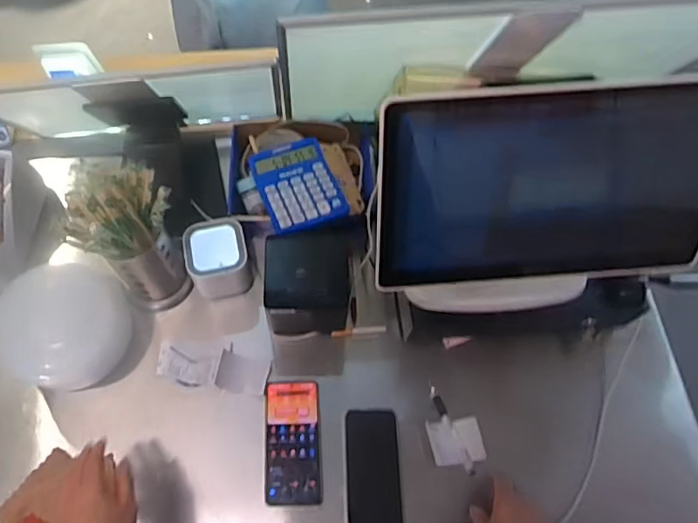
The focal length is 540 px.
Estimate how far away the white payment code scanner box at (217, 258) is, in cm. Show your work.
Opposite edges: (207, 221), (226, 298)
True size ≈ 12.3 cm
Apparent size = √((226 - 207)² + (298 - 221)²) = 79 px
Distance = focal length × true size / apparent size = 540 × 12.3 / 79 = 84.1 cm
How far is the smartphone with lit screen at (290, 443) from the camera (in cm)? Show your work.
Opposite edges: (293, 380), (293, 506)
True size ≈ 17.8 cm
Apparent size = 506 - 380 = 126 px
Distance = focal length × true size / apparent size = 540 × 17.8 / 126 = 76.3 cm
